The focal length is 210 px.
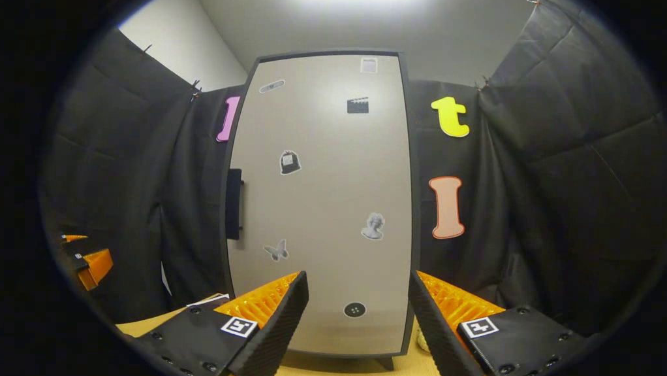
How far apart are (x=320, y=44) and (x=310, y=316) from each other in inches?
95.25

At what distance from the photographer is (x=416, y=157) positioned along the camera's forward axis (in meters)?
0.36

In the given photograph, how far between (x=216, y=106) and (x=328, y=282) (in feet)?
3.96

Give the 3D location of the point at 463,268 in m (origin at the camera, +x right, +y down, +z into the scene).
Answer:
(0.592, 0.433, 0.766)

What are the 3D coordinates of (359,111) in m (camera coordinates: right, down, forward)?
(0.048, -0.173, 0.389)

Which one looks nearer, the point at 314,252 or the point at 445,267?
the point at 314,252

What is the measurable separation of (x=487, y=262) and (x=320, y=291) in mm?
735

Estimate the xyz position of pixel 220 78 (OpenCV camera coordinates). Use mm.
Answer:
(-1466, -1508, 1989)

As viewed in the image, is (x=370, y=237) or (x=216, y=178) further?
(x=216, y=178)

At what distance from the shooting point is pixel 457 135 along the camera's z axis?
0.90 metres

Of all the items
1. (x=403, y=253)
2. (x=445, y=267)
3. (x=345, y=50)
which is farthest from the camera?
(x=445, y=267)

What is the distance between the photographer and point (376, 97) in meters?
0.39

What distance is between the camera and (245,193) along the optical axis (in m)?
0.39

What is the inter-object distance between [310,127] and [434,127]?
0.82m

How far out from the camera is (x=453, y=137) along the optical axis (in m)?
0.91

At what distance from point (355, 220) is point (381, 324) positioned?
0.25 metres

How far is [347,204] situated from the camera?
0.37 m

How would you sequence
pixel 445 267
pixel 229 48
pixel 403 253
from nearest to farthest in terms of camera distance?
pixel 403 253 → pixel 445 267 → pixel 229 48

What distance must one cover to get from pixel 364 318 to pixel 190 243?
3.096 ft

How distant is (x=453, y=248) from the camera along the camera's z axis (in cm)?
81.3

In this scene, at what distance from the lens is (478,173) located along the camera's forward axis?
29.45 inches

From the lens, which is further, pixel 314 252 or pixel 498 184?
pixel 498 184

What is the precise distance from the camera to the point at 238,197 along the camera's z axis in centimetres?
38.4
